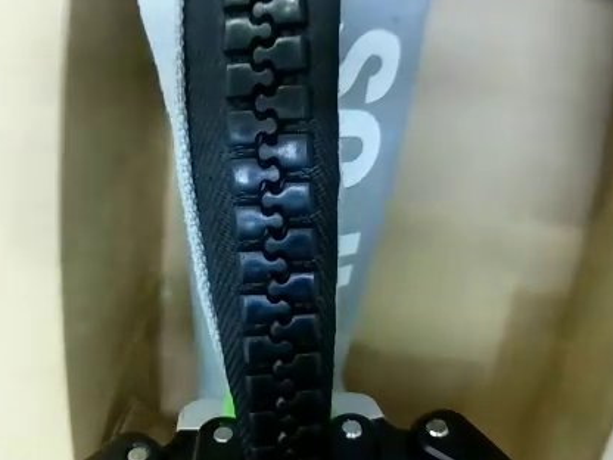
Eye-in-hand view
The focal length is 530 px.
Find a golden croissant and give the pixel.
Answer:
There isn't a golden croissant in this view.
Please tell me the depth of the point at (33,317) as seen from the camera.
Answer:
14.5 cm
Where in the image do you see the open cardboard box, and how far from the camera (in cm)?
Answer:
(509,254), 21.4 cm
